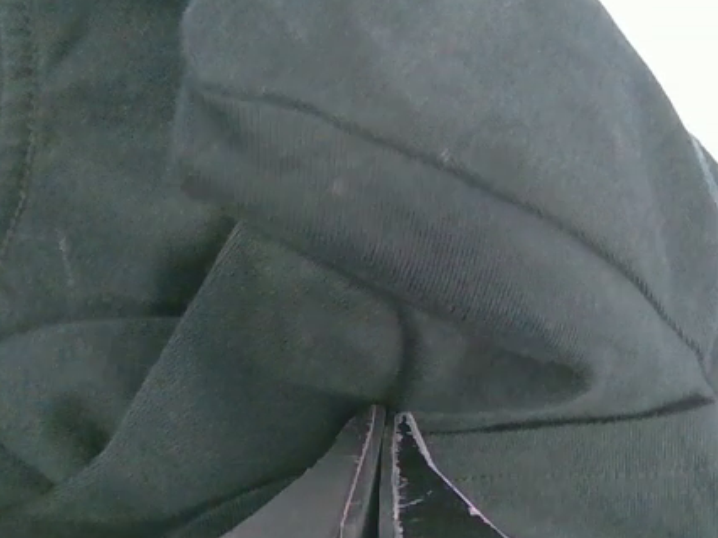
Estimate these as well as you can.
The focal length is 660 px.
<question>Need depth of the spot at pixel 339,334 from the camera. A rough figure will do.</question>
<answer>roughly 5 in</answer>
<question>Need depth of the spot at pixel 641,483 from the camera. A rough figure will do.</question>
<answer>roughly 5 in</answer>
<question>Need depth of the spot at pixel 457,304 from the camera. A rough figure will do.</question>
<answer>roughly 5 in</answer>
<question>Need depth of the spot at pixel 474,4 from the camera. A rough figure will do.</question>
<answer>roughly 5 in</answer>
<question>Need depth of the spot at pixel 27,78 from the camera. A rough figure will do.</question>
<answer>roughly 5 in</answer>
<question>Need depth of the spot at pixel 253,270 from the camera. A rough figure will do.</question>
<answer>roughly 5 in</answer>
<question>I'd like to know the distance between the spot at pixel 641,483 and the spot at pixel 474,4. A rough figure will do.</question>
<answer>roughly 4 in</answer>
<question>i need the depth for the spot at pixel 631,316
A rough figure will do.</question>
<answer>roughly 5 in</answer>
